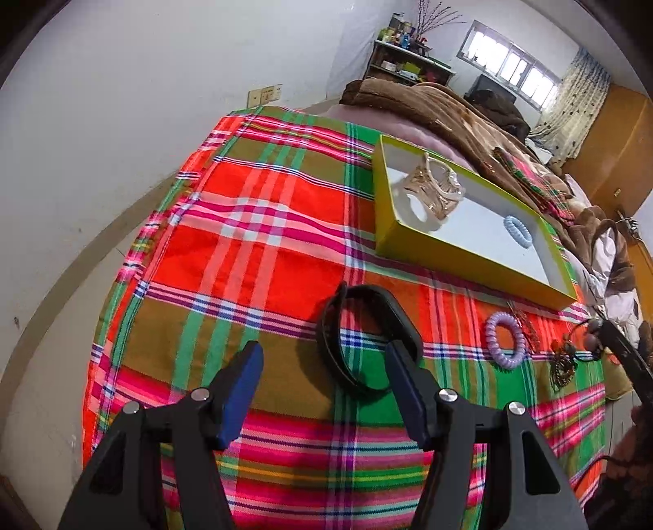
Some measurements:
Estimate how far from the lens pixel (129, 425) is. 2.0 in
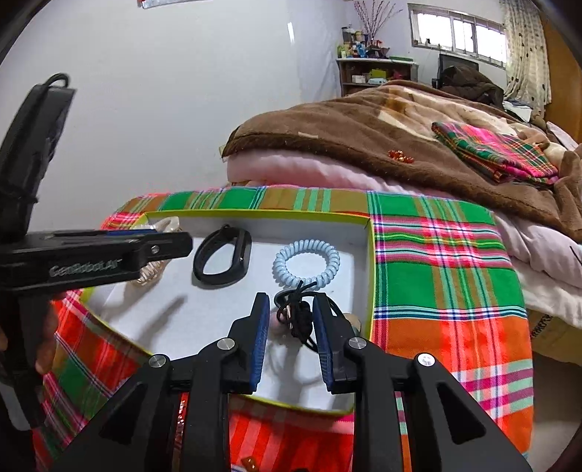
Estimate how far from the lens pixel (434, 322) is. 5.4 in
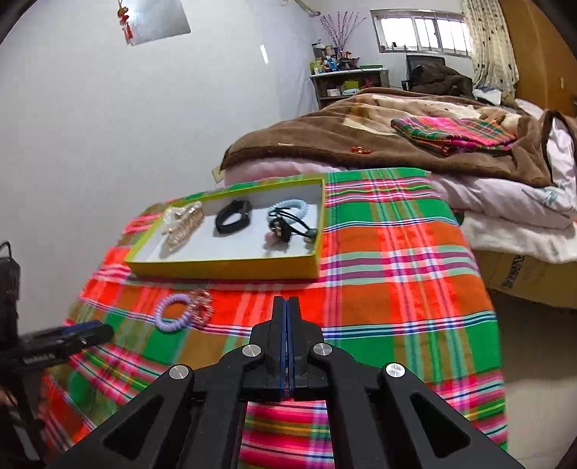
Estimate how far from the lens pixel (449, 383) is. 4.3 in
